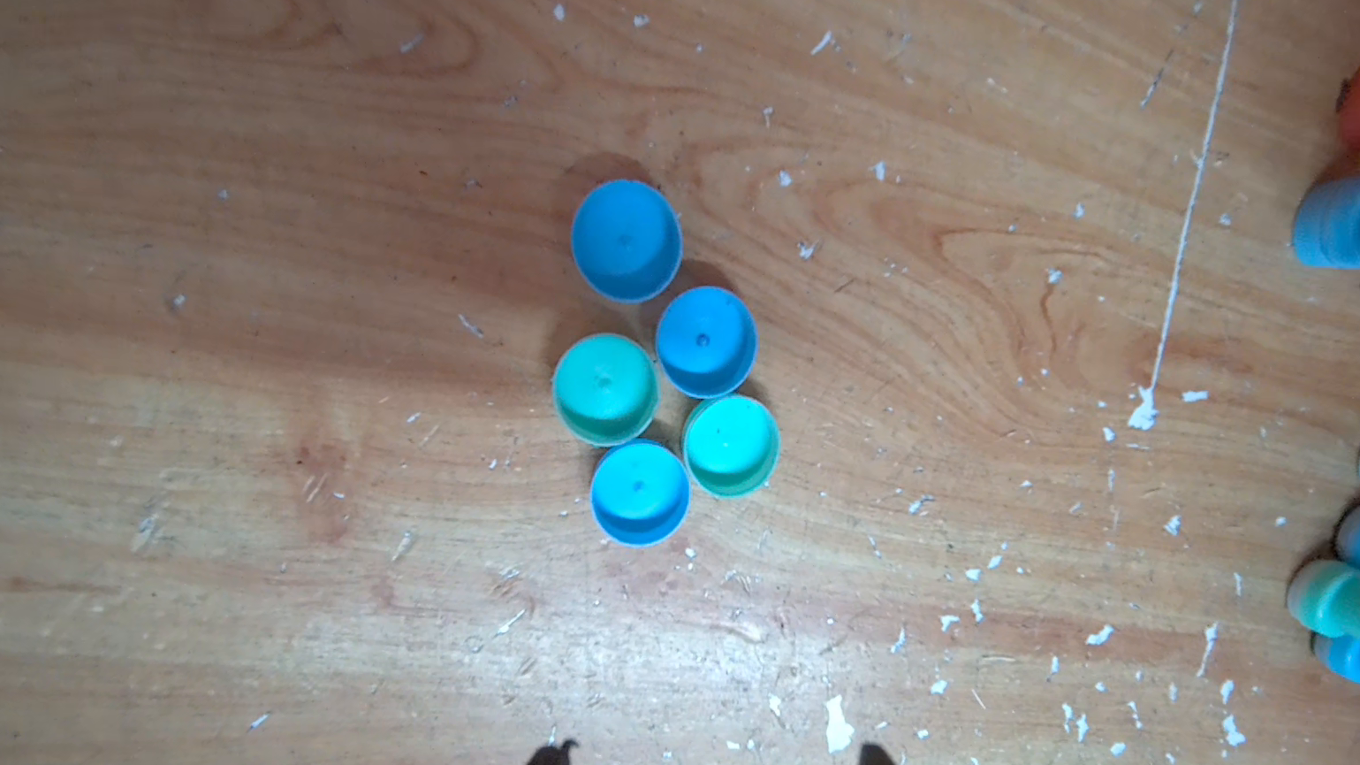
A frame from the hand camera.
how wide the blue cap at 628,240 is? About 0.027 meters
